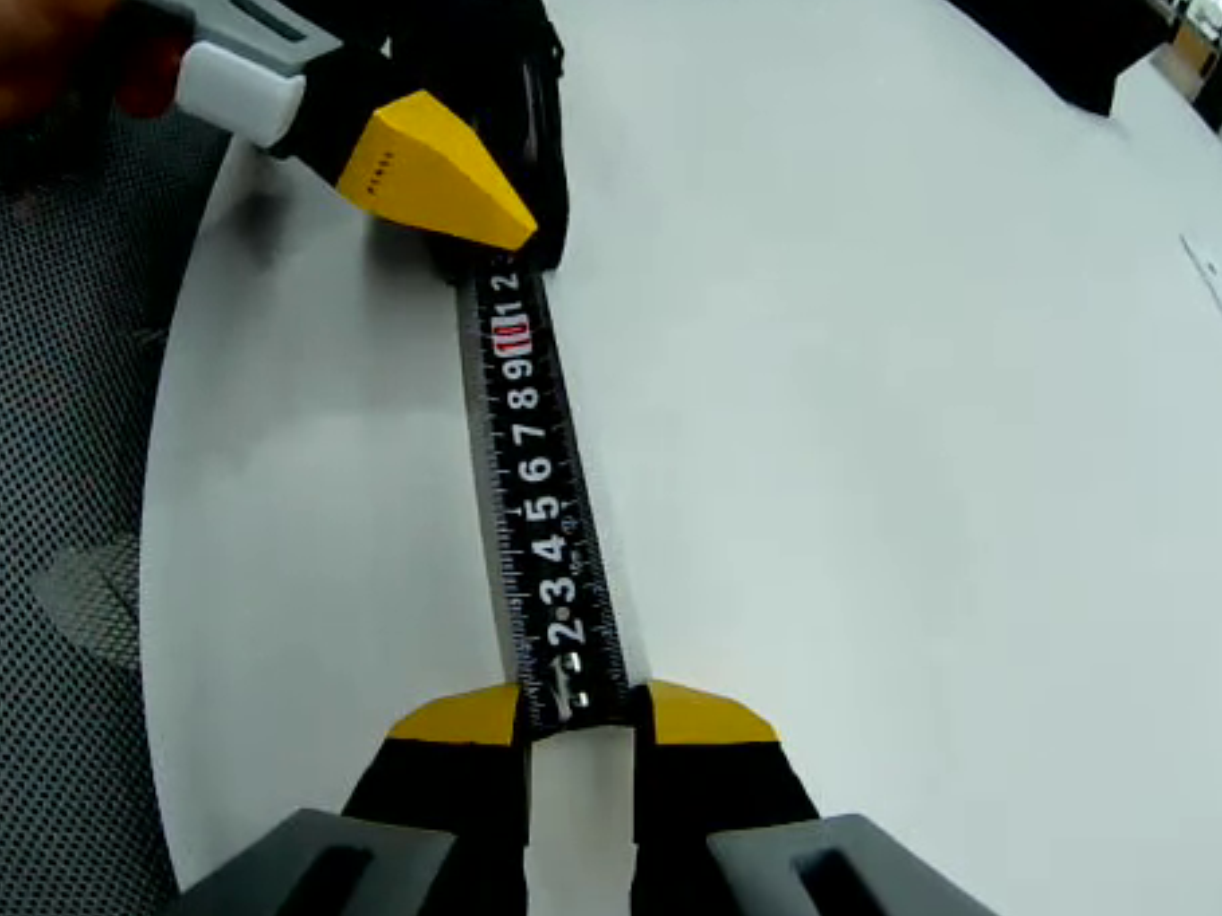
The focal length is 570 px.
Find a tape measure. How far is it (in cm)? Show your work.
Position in the image: (538, 525)
Opposite edges: (483, 507), (585, 485)
Size in pixels = √((585 - 483)² + (507 - 485)²) = 104 px
True size ≈ 2.4 cm
Distance from the camera = focal length × true size / size in pixels = 570 × 2.4 / 104 = 13.2 cm
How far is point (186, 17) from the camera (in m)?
0.08
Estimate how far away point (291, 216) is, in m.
0.20
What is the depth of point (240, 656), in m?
0.13
